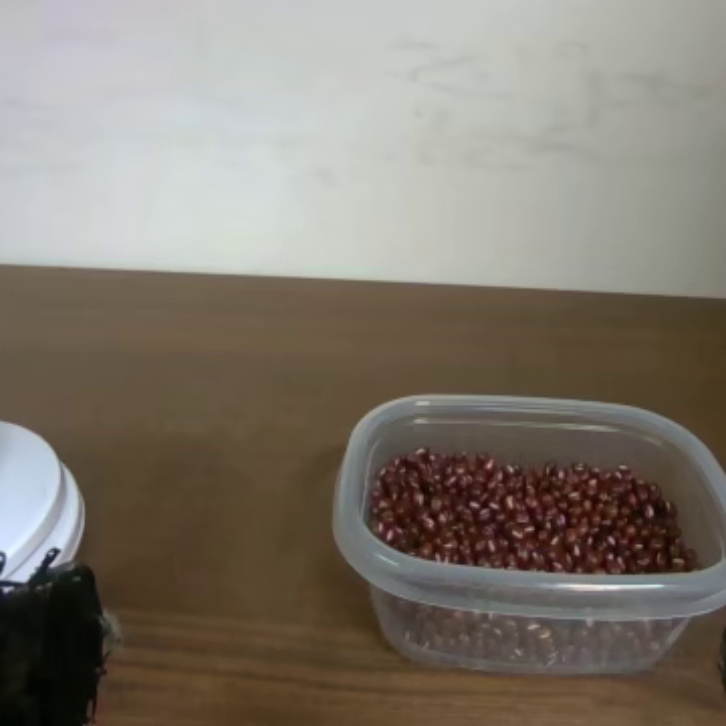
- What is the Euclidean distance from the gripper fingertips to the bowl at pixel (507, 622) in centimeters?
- 15.9 centimetres
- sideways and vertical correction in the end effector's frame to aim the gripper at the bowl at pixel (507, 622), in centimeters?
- right: 3.0 centimetres, then down: 11.4 centimetres
